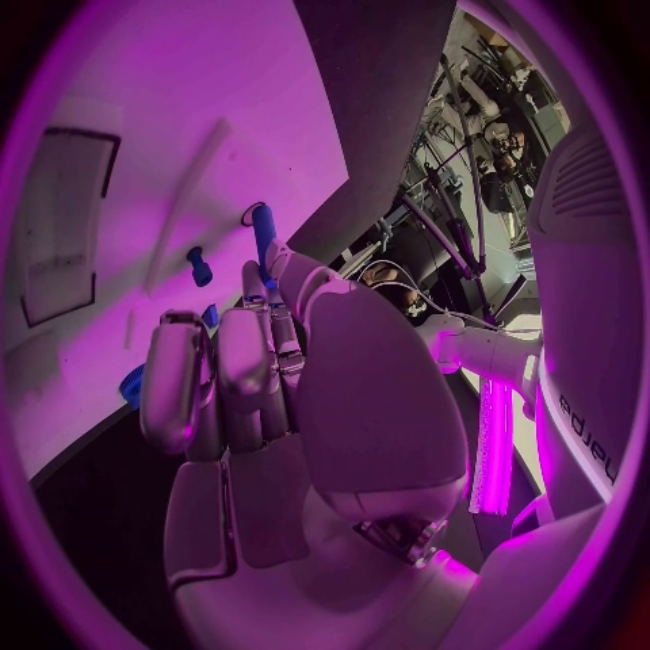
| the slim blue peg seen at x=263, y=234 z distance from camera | 0.120 meters |
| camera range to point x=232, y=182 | 0.087 meters |
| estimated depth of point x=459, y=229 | 0.483 meters |
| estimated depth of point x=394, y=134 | 0.163 meters |
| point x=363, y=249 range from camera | 1.471 meters |
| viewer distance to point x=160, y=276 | 0.096 meters |
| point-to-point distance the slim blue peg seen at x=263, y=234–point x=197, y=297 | 0.094 meters |
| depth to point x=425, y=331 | 0.413 meters |
